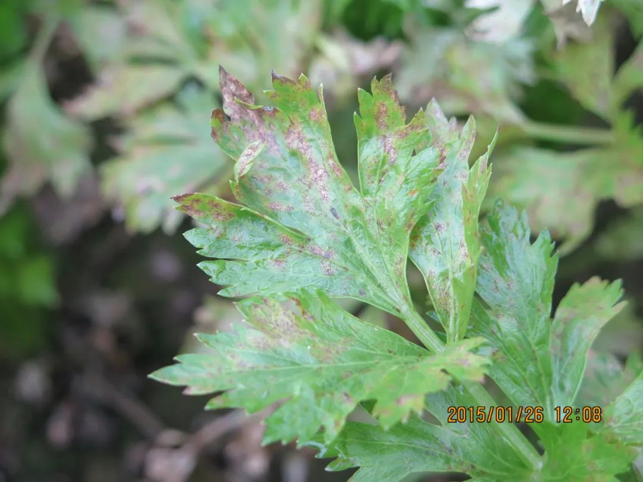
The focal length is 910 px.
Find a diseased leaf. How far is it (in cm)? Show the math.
Location: (318, 368)
Edge pixels: (153, 373), (480, 371)
Size in pixels = √((480 − 153)² + (373 − 371)²) = 327 px
Physical size ≈ 6.0 cm
Depth = focal length × physical size ÷ size in pixels = 910 × 6.0 ÷ 327 = 16.7 cm
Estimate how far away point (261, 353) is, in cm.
16.9
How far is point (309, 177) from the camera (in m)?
0.19
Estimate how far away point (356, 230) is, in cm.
19.2
